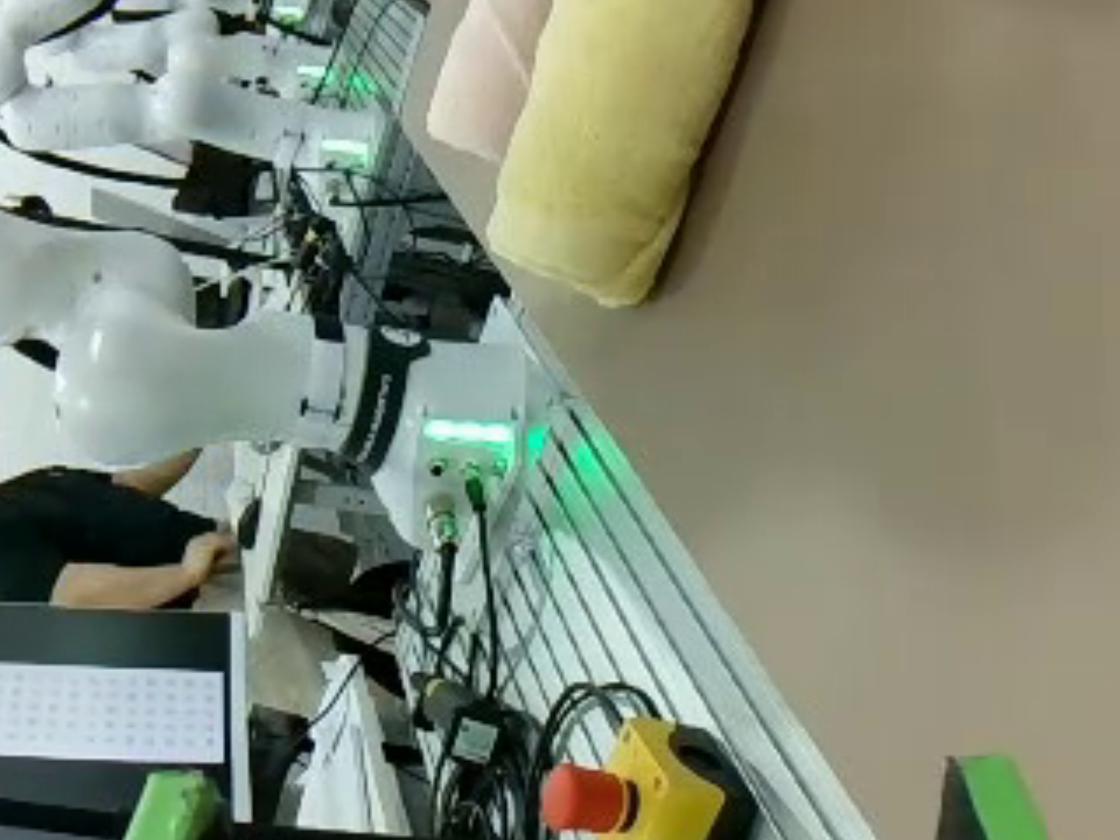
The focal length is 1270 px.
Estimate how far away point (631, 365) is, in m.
0.57
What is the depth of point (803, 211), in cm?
45.1
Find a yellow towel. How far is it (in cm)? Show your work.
Location: (652, 43)
Opposite edges: (552, 14), (733, 78)
Size in the image = √((733 - 552)² + (78 - 14)²) = 192 px
Physical size ≈ 8.1 cm
Depth = focal length × physical size / size in the image = 1270 × 8.1 / 192 = 53.6 cm
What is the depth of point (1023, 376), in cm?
32.9
